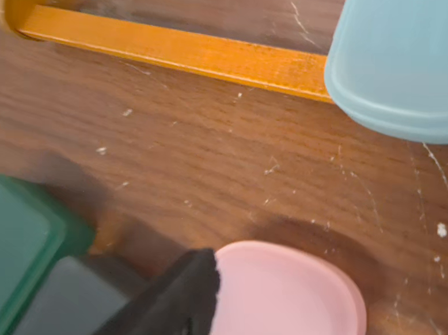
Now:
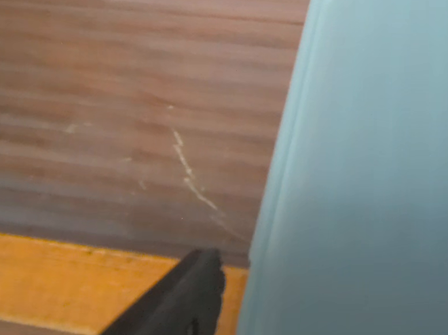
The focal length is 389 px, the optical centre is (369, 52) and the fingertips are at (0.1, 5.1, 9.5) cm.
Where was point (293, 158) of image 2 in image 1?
out of view
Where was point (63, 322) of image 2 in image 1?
[237, 74]
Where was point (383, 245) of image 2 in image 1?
[406, 34]
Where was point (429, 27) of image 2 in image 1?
out of view
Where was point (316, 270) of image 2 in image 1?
[366, 43]
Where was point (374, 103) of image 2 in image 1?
out of view
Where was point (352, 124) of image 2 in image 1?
out of view
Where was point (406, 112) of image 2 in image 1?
out of view
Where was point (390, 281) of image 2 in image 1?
[407, 50]
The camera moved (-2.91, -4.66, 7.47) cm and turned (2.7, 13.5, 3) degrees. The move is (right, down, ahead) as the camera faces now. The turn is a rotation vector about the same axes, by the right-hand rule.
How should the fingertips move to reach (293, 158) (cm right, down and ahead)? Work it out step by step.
Same point in image 1: out of view, so can't triangulate
Depth: about 10.9 cm
Right of the camera: about -2.1 cm
Down from the camera: about 2.8 cm
From the fingertips = (right, down, depth) - fingertips = (-2.1, 2.8, 10.9) - (0.1, 5.1, 9.5) = (-2.2, -2.3, 1.4) cm
Would the fingertips close on that exact spot? no
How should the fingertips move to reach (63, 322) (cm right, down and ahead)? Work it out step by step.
Same point in image 1: (237, 74)
Lens distortion: small
Corrected for the turn = (237, 74) rotated by (-2.7, -13.5, -3) degrees = (125, 107)
Parallax in y = 107 - 322 = -215 px
Pixels from centre = 107 - 52 = 55 px
Depth = (focal length * move down - pixels from centre * move ahead) / parallax = (389 * (-4.66) - 55 * 7.47) / (-215) = (-1812.74 - 410.85) / (-215) = -2223.59 / (-215) = 10.3 cm
Right of the camera: about -8.2 cm
Down from the camera: about 6.7 cm
From the fingertips = (right, down, depth) - fingertips = (-8.2, 6.7, 10.3) - (0.1, 5.1, 9.5) = (-8.3, 1.6, 0.8) cm
Would the fingertips close on that exact spot? no
